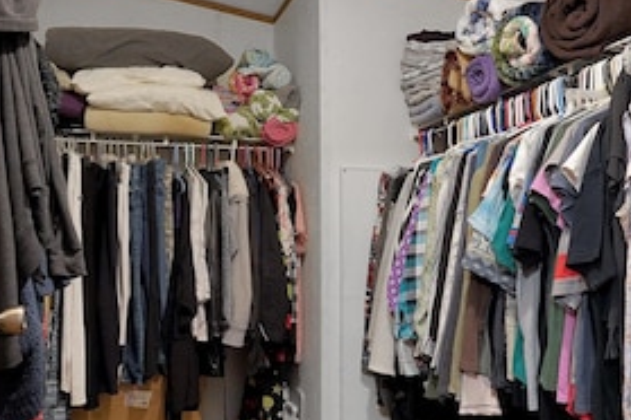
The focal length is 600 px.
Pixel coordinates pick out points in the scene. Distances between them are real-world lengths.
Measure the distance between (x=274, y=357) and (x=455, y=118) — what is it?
1134mm

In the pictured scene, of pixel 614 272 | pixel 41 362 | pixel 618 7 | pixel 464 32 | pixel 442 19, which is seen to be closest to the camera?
pixel 41 362

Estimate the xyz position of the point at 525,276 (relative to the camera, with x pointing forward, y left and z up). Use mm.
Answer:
(1554, -514, -175)

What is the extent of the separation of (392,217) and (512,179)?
627mm

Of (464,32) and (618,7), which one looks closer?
(618,7)

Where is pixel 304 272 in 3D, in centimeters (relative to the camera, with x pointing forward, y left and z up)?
(242, 6, -26)

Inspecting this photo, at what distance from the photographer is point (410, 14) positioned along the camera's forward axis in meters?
2.50

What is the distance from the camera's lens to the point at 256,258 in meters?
2.28

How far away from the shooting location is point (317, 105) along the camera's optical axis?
7.71ft

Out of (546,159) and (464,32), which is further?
(464,32)

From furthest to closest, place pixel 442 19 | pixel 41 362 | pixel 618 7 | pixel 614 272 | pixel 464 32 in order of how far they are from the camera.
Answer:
pixel 442 19
pixel 464 32
pixel 618 7
pixel 614 272
pixel 41 362

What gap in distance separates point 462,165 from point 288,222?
75 centimetres

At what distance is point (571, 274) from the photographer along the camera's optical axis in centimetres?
139

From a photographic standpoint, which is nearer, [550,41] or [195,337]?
[550,41]

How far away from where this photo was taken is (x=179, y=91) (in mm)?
2341

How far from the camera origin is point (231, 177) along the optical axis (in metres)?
2.31

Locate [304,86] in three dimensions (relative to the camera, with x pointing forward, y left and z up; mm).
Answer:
(2541, 61, 487)

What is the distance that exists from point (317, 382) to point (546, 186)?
1.17 m

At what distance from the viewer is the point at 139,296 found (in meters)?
2.08

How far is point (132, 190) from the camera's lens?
2162 millimetres

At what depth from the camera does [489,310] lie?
1.68 metres

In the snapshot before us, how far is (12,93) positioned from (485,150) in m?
1.28

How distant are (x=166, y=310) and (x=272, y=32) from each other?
59.4 inches
